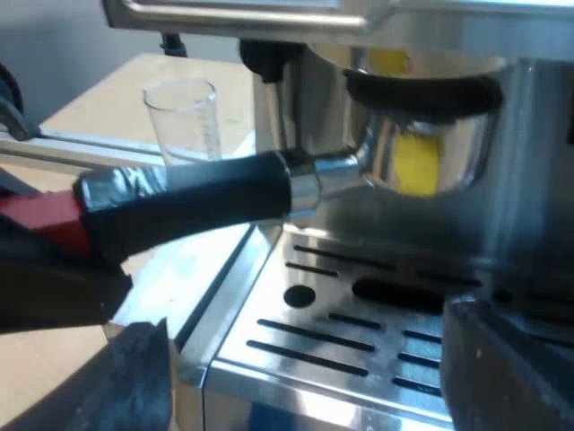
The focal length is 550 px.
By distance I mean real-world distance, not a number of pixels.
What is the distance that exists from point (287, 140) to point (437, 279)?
12.0 centimetres

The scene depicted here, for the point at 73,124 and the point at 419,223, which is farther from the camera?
the point at 73,124

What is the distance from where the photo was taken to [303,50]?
0.29m

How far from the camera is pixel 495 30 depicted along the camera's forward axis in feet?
0.49

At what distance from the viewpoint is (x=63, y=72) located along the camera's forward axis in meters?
1.26

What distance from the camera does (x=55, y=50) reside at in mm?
1225

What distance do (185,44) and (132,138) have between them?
523mm

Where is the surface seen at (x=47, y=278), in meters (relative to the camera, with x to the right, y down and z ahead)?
(-0.076, 0.016, 0.170)

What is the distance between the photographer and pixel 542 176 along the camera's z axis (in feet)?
0.95

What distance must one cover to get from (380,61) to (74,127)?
1.693 ft

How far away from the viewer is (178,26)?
179 millimetres

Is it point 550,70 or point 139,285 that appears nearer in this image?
point 550,70

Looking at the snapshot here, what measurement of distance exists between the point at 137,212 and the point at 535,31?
12.8cm

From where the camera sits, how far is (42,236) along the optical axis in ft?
0.57

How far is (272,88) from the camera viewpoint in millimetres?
298

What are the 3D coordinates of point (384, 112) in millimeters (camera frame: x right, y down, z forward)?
(31, -39, 191)

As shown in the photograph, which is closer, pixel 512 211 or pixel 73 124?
pixel 512 211

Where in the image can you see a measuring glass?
(184, 117)

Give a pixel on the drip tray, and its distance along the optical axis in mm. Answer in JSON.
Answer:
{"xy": [341, 341], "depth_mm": 292}
